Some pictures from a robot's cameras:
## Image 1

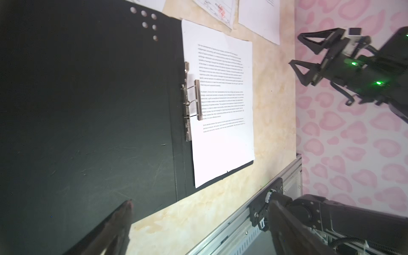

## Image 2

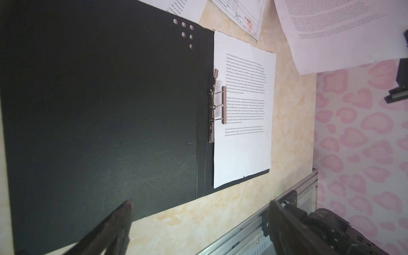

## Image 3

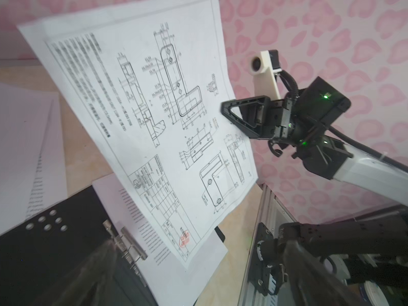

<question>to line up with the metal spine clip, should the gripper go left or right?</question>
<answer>Left.</answer>
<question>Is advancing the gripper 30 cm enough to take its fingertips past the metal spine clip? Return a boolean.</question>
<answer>True</answer>
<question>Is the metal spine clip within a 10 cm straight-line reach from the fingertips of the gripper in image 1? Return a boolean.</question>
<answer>False</answer>
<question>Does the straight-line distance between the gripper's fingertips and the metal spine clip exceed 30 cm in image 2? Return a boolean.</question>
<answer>False</answer>
